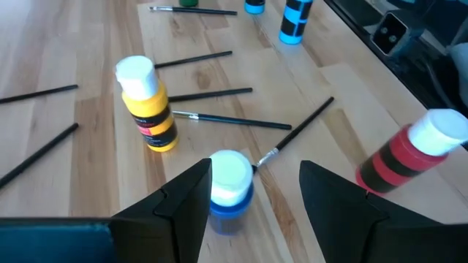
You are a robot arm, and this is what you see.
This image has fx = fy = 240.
After swapping the small red-and-black bottle seen at 406,152 with the white cap seen at 229,191, is the white cap seen at 229,191 on the left or right side of the small red-and-black bottle seen at 406,152, as seen by the camera? right
To drag the small red-and-black bottle seen at 406,152 away from the centre of the photo, which way should it be pulled, left or right? right
